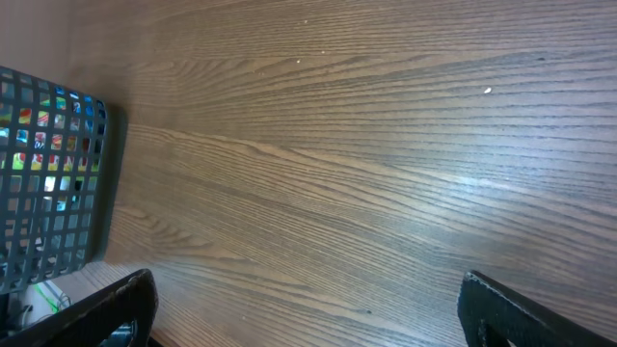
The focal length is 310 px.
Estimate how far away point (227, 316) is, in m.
0.456
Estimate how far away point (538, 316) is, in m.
0.064
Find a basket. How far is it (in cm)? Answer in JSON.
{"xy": [63, 130], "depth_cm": 53.4}
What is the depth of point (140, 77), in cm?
62.3
